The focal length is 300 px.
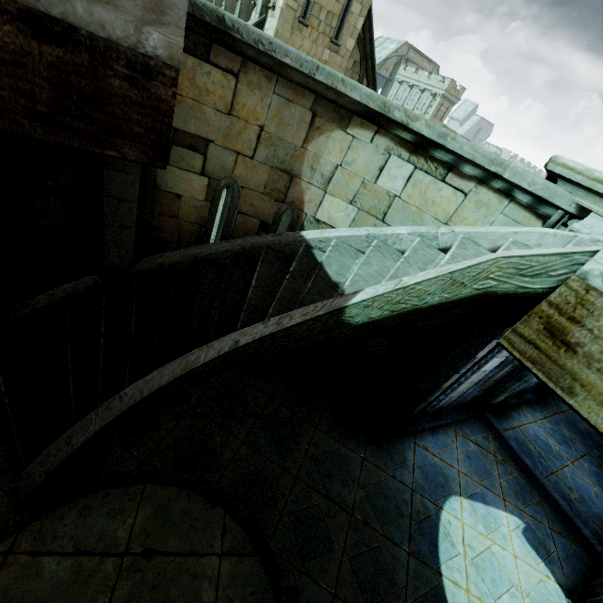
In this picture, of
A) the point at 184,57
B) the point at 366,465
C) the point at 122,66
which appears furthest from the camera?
the point at 366,465

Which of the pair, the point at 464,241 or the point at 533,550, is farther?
the point at 533,550

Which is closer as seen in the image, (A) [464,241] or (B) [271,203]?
(A) [464,241]

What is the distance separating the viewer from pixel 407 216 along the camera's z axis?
418 centimetres

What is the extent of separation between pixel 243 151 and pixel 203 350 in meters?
2.81

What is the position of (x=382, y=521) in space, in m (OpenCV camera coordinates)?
(1.21, 3.27, 4.48)

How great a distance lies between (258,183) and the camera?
4.36 metres

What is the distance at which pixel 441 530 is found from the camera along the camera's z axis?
186 inches

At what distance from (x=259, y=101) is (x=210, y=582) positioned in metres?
5.57

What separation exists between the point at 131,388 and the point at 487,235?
13.7 ft

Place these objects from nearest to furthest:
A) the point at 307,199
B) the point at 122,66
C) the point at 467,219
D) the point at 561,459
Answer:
the point at 122,66, the point at 467,219, the point at 307,199, the point at 561,459

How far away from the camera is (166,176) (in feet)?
13.5

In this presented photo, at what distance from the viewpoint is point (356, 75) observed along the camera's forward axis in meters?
16.0

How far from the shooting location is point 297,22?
11945 millimetres

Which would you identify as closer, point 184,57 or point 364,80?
point 184,57

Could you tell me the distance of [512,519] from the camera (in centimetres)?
540

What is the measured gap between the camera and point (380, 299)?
6.33 feet

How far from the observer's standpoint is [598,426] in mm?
1173

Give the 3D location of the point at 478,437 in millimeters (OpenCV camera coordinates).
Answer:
(3902, 3007, 6660)

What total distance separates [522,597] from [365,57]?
66.4ft

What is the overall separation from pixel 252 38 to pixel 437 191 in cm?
278

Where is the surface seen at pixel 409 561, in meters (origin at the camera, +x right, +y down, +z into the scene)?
(1.51, 3.63, 4.21)

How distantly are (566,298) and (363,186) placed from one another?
336cm
